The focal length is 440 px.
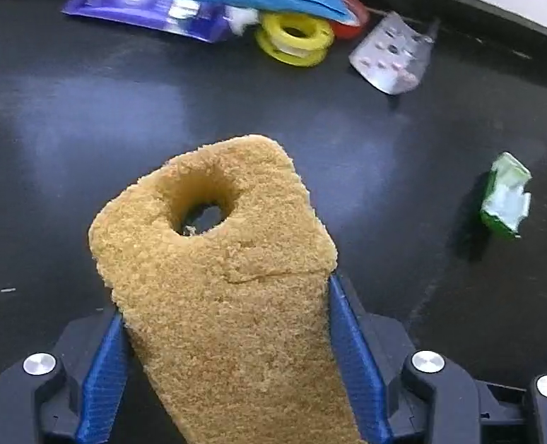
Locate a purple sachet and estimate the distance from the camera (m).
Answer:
[143, 9], 0.289 m

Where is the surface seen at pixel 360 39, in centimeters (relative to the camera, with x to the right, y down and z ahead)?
(7.9, -15.7, 34.9)

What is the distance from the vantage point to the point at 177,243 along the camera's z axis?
10.7 cm

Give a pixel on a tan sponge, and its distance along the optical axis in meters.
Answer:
(228,322), 0.105 meters

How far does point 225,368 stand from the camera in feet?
0.338

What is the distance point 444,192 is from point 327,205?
3.88 inches

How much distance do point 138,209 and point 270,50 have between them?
0.242m

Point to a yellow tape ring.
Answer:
(293, 39)

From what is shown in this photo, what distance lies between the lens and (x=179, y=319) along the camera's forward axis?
10.2 centimetres

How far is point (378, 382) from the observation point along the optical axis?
0.257 feet

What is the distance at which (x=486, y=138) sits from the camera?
1.125ft

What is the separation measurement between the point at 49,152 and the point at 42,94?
1.89 inches

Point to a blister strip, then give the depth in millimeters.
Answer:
(391, 55), 346 millimeters

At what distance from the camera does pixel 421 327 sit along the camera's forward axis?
0.255 metres

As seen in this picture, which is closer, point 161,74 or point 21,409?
point 21,409

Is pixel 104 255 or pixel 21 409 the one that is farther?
pixel 104 255

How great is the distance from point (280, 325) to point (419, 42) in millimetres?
334

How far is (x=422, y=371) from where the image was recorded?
79 mm

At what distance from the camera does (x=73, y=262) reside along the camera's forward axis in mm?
216

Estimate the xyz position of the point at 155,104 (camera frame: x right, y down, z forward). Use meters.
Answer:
(-0.077, -0.077, 0.268)

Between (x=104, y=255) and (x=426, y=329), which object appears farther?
(x=426, y=329)
